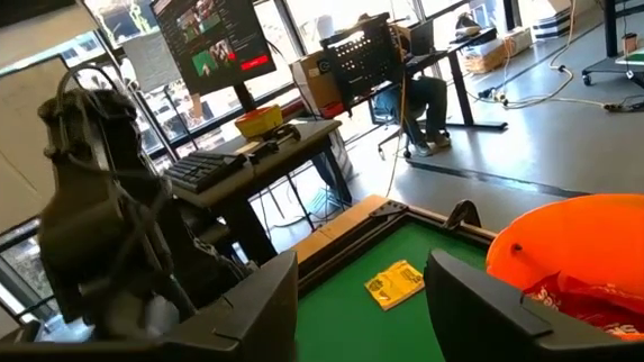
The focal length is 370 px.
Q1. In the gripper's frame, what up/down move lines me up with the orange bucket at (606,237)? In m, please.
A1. down: 0.103 metres

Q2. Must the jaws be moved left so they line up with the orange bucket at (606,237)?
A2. nope

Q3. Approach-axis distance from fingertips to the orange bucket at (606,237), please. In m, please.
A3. ~0.227 metres

